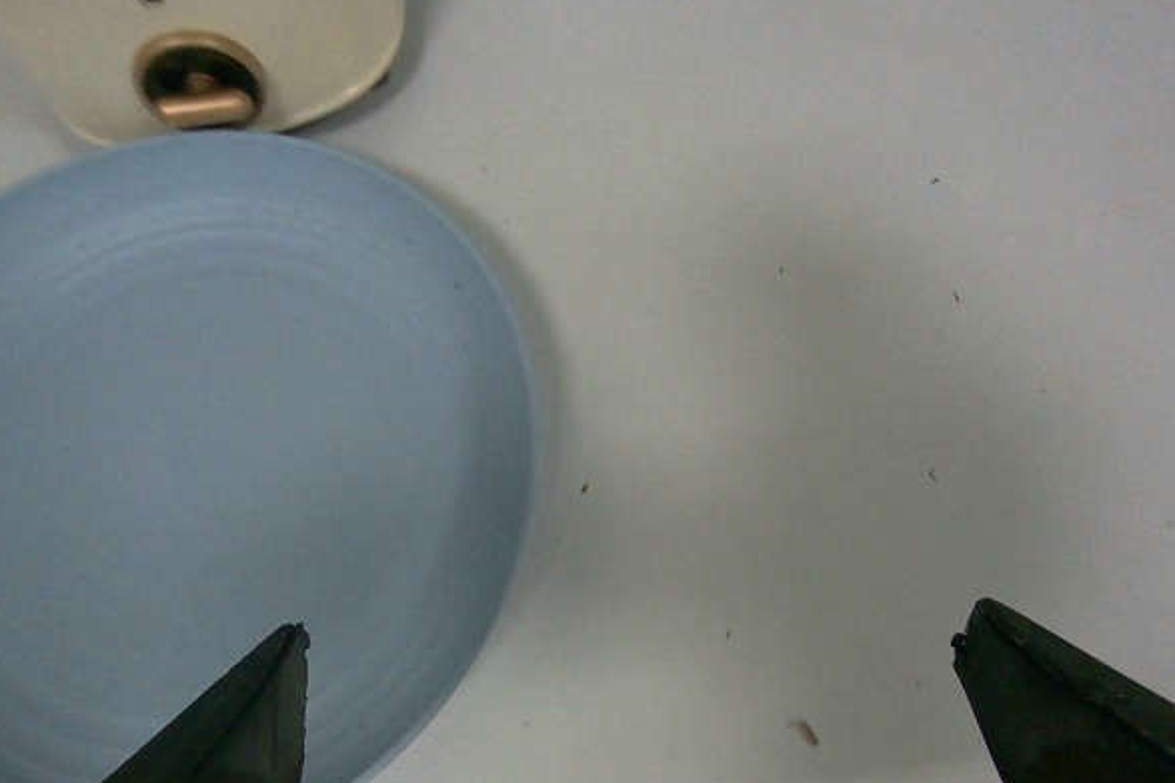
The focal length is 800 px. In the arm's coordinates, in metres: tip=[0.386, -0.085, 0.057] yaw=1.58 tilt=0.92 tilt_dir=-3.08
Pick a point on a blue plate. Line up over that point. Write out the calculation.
Blue plate: pixel (211, 385)
Going straight down, the gripper lands at: (591, 715)
Error right in the picture: about -0.121 m
Error up in the picture: about 0.100 m
Picture right, in the arm's axes = (cos(yaw), sin(yaw)) = (cos(1.58), sin(1.58)) = (-0.009, 1.000)
Picture up, in the arm's axes = (-sin(yaw), cos(yaw)) = (-1.000, -0.009)
Move = error right * picture right + error up * picture up = -0.121 * (-0.009, 1.000) + 0.100 * (-1.000, -0.009) = (-0.099, -0.122) m
New position = tip + move = (0.386, -0.085) + (-0.099, -0.122) = (0.287, -0.207) m
Length of the move = sqrt((-0.099)^2 + (-0.122)^2) = 0.157 m
Lined up before the move (within 0.02 m)? 0.157 >= 0.02, so no
